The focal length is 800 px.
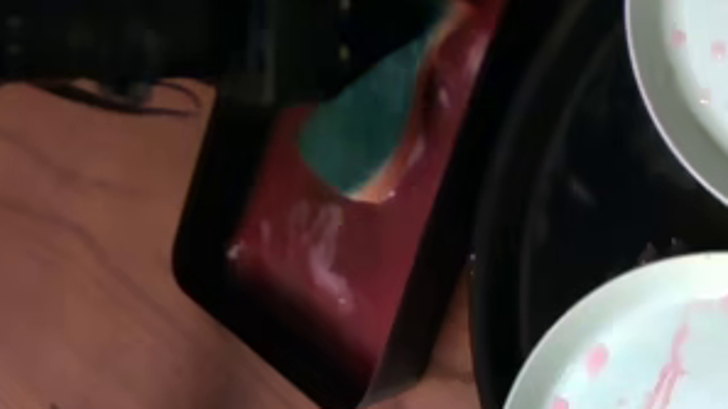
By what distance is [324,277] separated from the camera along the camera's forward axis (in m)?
0.461

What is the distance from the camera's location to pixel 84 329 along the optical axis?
0.668 meters

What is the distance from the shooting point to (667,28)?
0.302 m

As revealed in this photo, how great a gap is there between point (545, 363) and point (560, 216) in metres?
0.068

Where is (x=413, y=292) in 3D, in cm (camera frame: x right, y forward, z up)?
(2.4, 37.1, -4.1)

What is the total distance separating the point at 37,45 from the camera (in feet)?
0.932

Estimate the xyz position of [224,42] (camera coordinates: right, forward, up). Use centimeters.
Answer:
(-5.2, 32.4, 6.3)

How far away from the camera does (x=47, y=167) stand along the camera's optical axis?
29.10 inches

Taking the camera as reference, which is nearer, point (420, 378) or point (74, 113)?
point (420, 378)

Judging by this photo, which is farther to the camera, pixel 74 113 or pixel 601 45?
pixel 74 113

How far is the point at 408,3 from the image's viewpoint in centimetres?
39.0

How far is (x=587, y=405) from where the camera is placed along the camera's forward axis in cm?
31.6

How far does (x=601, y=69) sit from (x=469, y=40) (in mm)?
70

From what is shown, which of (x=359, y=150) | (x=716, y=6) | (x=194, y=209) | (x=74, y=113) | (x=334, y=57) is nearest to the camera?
(x=716, y=6)

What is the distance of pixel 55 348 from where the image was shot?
0.699m

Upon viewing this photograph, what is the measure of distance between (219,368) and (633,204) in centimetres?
31.3

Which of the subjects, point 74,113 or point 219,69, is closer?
point 219,69

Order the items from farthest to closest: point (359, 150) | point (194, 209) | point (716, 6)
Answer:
point (194, 209), point (359, 150), point (716, 6)

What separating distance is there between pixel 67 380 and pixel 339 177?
1.216ft

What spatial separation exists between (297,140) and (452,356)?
149 millimetres

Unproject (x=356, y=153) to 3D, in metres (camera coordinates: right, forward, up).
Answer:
(-0.002, 0.420, 0.026)

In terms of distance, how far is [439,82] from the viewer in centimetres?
38.9

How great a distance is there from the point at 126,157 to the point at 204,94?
10.8 cm
